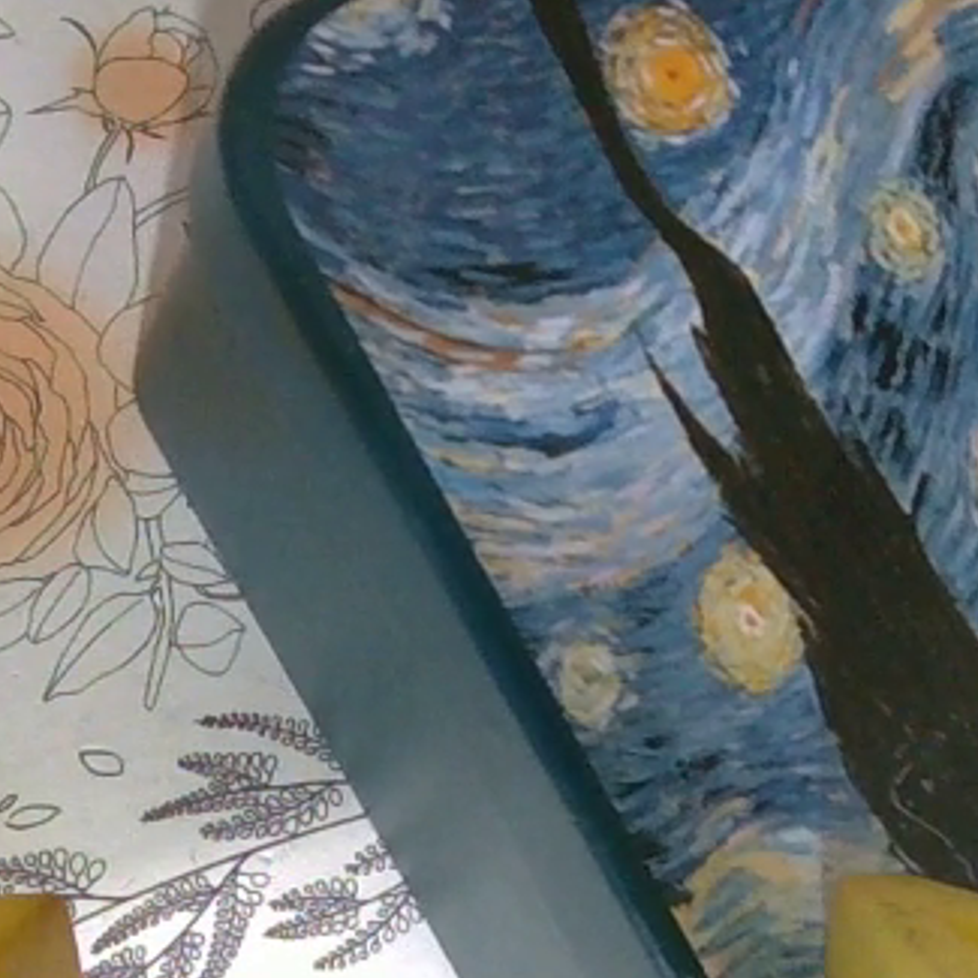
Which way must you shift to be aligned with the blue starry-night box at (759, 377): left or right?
right
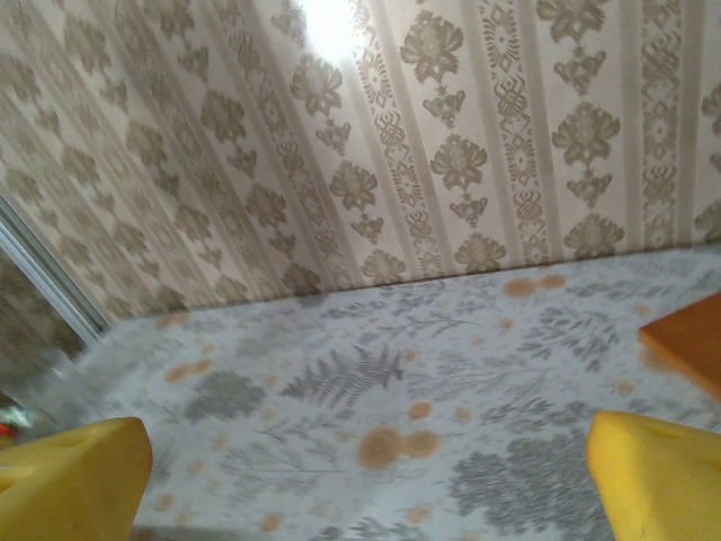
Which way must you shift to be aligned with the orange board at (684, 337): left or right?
right
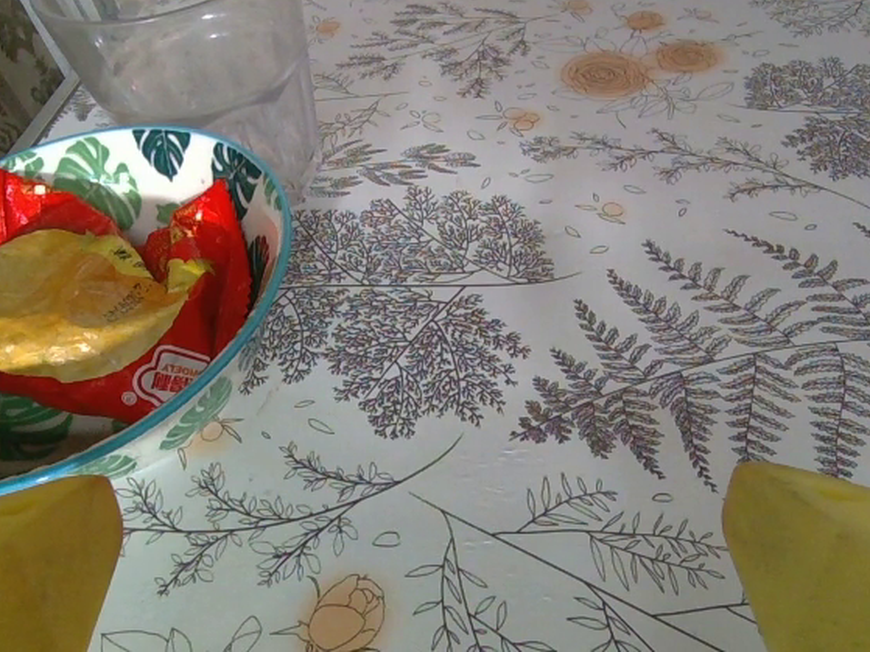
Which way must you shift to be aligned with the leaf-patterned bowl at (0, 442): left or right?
left
